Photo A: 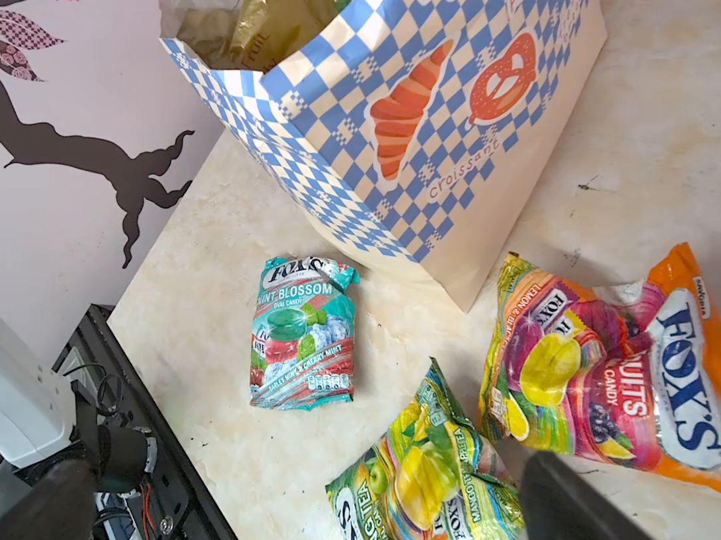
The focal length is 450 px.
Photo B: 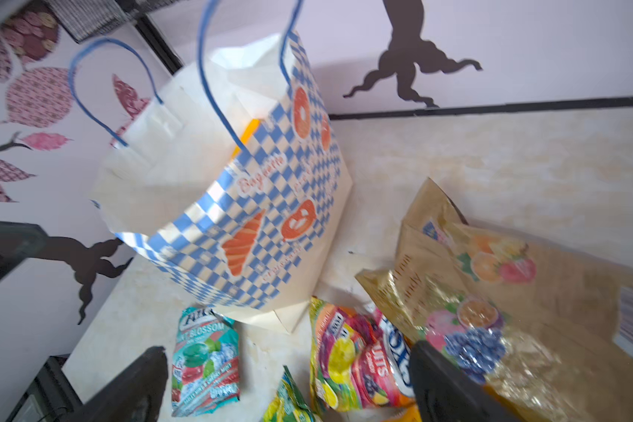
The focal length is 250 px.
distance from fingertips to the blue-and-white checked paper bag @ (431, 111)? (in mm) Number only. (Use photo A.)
202
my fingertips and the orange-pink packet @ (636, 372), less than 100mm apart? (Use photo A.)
nope
